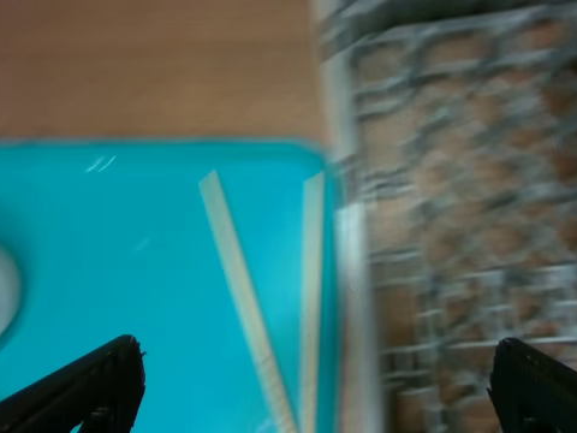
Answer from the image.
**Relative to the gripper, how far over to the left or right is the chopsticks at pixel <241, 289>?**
left: 2.6 in

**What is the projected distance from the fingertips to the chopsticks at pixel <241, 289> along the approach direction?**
about 8.2 in

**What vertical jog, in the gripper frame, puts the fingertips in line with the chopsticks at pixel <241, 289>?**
down: 5.0 in

